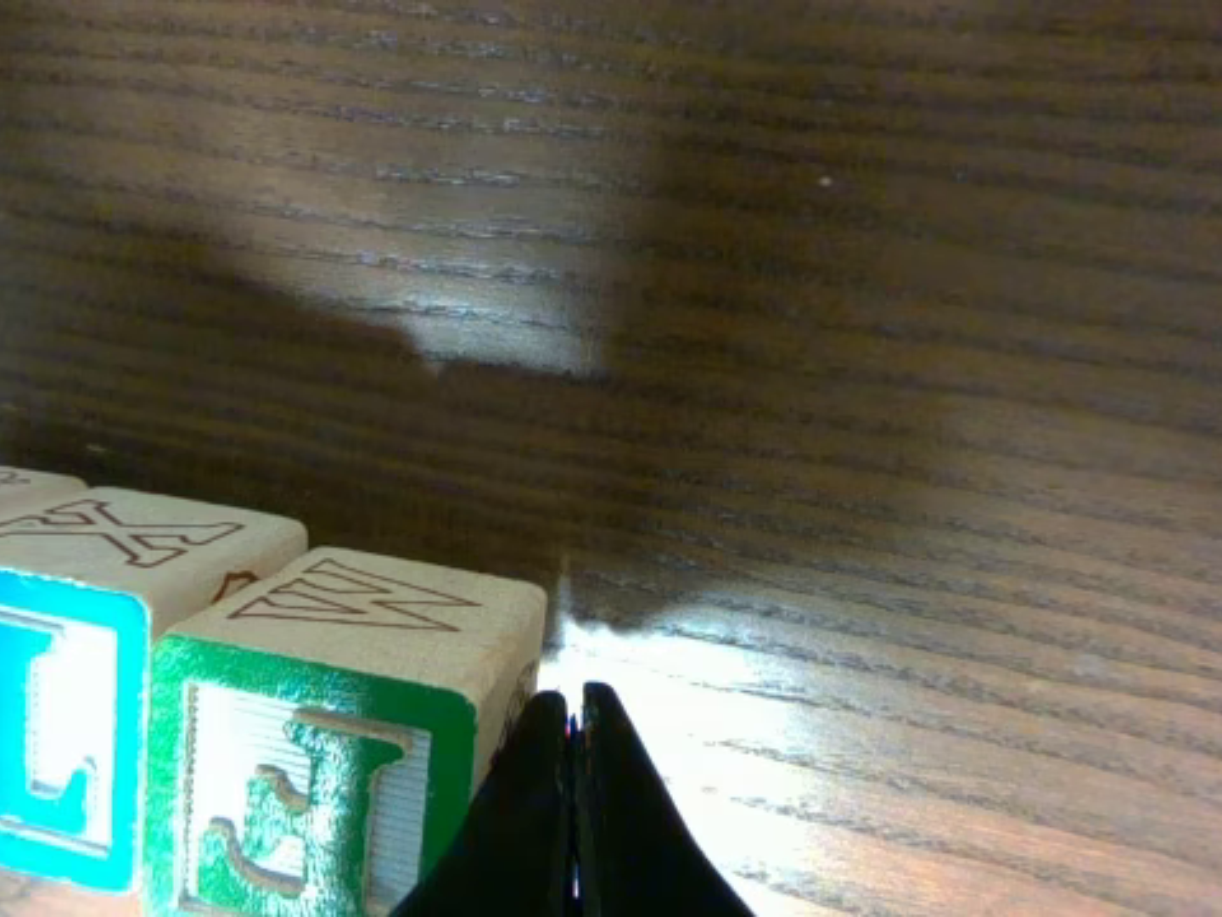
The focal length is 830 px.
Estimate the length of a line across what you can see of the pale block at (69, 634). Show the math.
Physical size ≈ 4.3 cm
Endpoints: (15, 866), (104, 490)
Size in the image = √((104 − 15)² + (866 − 490)²) = 386 px
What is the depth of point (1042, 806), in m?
0.104
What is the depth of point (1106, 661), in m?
0.097
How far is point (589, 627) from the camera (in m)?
0.107
